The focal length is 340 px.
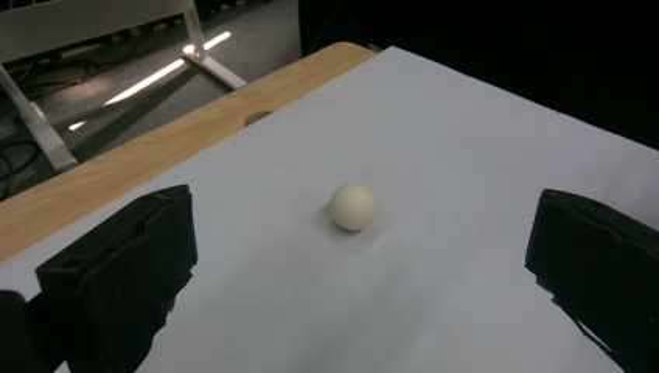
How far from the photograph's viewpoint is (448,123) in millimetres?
395

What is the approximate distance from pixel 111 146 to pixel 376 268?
4.448 ft

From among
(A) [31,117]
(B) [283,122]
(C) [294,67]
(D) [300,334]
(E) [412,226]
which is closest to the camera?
(D) [300,334]

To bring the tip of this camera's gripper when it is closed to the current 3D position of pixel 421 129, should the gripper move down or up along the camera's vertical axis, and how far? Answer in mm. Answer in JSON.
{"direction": "up", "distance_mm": 73}

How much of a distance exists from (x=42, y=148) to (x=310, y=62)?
123.6 centimetres

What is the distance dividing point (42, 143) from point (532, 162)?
1554 mm

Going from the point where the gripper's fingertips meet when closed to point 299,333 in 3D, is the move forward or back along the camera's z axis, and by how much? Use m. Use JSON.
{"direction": "forward", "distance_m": 0.118}

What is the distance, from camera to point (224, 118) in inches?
16.66

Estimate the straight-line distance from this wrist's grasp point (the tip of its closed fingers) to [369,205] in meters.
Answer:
0.159

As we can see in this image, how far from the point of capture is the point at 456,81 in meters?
0.459

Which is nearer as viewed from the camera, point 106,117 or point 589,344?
point 589,344

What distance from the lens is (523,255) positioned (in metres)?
0.278

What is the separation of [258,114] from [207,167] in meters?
0.125

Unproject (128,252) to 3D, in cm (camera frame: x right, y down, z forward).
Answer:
(-3.8, 1.2, 6.3)

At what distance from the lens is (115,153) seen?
375 mm

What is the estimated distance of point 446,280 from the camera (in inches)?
10.28

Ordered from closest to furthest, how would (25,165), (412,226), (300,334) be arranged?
1. (300,334)
2. (412,226)
3. (25,165)

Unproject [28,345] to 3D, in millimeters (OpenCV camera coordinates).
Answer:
(-43, 23, 48)

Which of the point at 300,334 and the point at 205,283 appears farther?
the point at 205,283

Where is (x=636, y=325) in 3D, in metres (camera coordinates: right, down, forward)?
(0.056, 0.025, 0.061)

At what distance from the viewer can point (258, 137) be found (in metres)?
0.369

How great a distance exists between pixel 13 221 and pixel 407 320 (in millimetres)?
362

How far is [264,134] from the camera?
1.223 feet

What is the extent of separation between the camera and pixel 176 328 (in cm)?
23.1

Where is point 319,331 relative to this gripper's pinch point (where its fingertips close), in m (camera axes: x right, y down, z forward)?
(-0.017, 0.093, 0.119)

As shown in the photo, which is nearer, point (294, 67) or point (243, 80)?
point (294, 67)

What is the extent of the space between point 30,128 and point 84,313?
1682 mm
